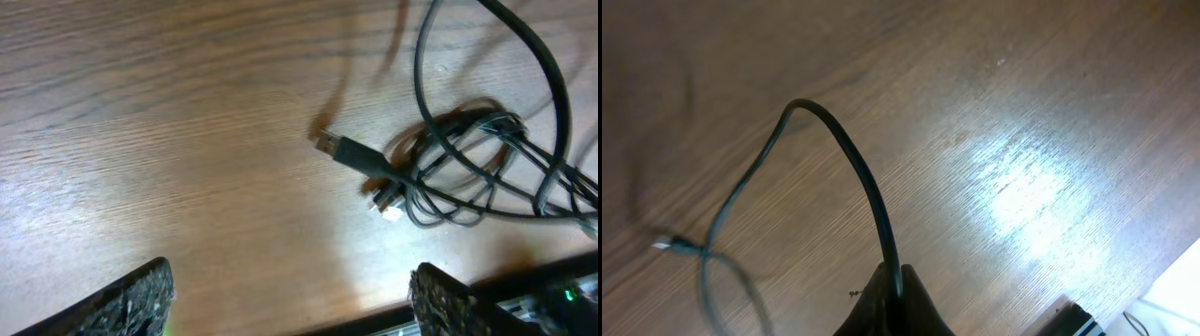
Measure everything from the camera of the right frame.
i need the depth for the small plug at (663, 245)
In centimeters, please.

Relative to the camera, the small plug at (663, 245) sits at a depth of 21.5 cm.

How far is the spot at (641, 27) located from the small plug at (663, 245) (centimeters)?

The spot at (641, 27) and the small plug at (663, 245) are 14.6 cm apart.

In this image, is the spot at (972, 68) over 20 cm away from the camera? Answer yes or no.

Yes.

Report the point-to-point distance between the spot at (867, 214) and the spot at (1098, 237). In centimeters, please.

The distance of the spot at (867, 214) from the spot at (1098, 237) is about 24.1 cm.

distance camera the spot at (867, 214)
In centimeters, please.

The distance from the camera to the spot at (867, 214) comes out to 24.6 cm.

The spot at (732, 291) is how far from the camera (centimeters)?

From where the picture was taken, the spot at (732, 291) is about 23.3 cm away.

